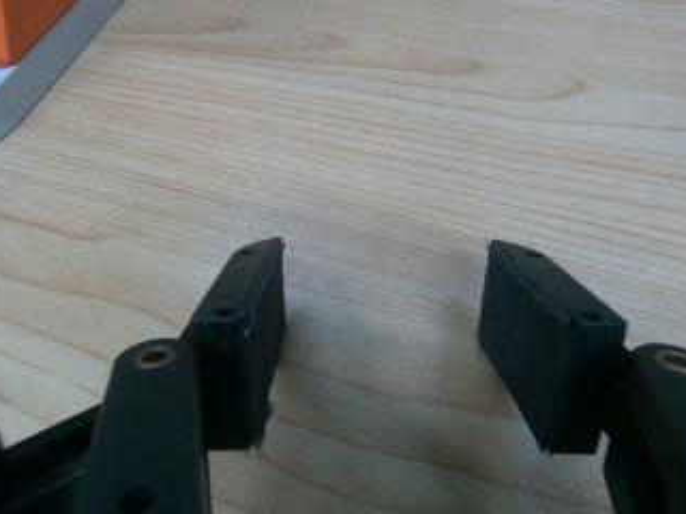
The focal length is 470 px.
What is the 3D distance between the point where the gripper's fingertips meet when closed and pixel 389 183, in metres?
0.033

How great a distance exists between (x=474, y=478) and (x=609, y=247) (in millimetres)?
69

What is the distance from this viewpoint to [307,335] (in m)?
0.109

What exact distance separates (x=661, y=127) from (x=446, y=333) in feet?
0.321

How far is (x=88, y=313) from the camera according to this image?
0.366 feet

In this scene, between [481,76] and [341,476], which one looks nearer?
[341,476]

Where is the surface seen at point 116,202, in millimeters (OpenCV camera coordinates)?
(-63, -15, 128)

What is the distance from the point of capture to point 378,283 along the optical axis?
4.56 inches

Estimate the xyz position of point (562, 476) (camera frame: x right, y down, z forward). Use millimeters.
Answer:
(44, 44, 94)

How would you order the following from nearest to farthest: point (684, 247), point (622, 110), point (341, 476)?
point (341, 476)
point (684, 247)
point (622, 110)

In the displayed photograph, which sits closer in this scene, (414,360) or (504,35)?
(414,360)

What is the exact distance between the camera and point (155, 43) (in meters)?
0.161

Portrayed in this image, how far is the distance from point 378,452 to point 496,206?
71 mm

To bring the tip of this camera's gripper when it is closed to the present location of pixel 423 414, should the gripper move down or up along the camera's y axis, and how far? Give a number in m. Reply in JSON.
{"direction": "down", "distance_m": 0.027}

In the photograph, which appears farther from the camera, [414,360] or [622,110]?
[622,110]

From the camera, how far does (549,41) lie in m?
0.161

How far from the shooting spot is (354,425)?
9.9cm

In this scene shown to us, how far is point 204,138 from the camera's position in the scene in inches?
5.49

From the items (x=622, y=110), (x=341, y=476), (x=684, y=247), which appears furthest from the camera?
(x=622, y=110)

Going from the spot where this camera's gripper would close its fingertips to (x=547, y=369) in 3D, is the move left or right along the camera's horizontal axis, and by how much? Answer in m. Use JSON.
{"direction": "right", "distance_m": 0.023}

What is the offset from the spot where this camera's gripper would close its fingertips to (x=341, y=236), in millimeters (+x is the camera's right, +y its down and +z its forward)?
(-8, -12, 10)

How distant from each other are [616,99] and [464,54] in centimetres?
5.0

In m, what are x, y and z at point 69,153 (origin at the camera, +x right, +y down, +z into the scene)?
(-0.081, -0.031, 0.137)

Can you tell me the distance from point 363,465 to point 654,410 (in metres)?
0.057

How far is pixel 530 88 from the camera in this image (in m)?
0.150

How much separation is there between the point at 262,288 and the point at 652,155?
0.408ft

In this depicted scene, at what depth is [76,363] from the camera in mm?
106
